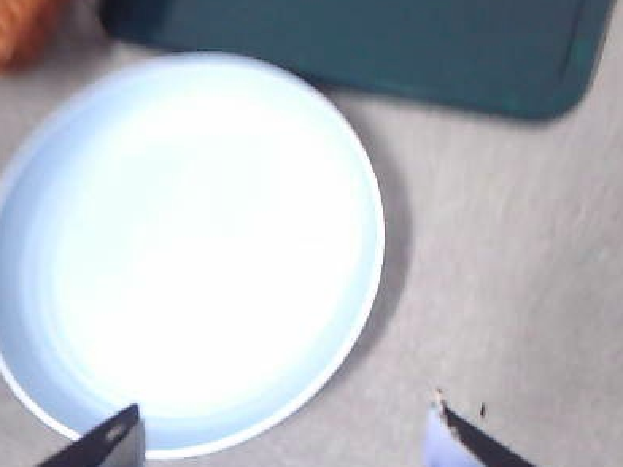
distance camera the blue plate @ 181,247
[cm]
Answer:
About 36.1 cm.
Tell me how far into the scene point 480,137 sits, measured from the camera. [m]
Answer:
About 0.355 m.
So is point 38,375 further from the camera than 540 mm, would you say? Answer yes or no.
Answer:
No.
